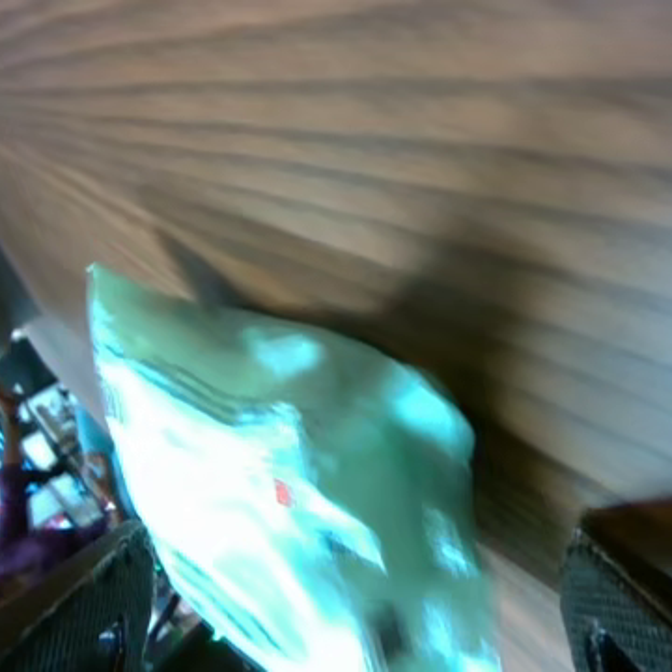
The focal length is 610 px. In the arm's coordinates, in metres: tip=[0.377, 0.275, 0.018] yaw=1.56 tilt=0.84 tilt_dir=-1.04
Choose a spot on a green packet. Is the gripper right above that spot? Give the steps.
Green packet: pixel (294, 441)
Spot straight below the gripper: (363, 547)
Gap right in the image: about -0.016 m
Gap up in the image: about 0.013 m
Image right, in the arm's axes = (cos(yaw), sin(yaw)) = (cos(1.56), sin(1.56)) = (0.011, 1.000)
Image up, in the arm's axes = (-sin(yaw), cos(yaw)) = (-1.000, 0.011)
Move = gap right * image right + gap up * image up = -0.016 * (0.011, 1.000) + 0.013 * (-1.000, 0.011) = (-0.013, -0.016) m
New position = tip + move = (0.377, 0.275) + (-0.013, -0.016) = (0.364, 0.259) m
Length of the move = sqrt((-0.013)^2 + (-0.016)^2) = 0.021 m
Lined up (within 0.02 m)? 0.021 >= 0.02, so no
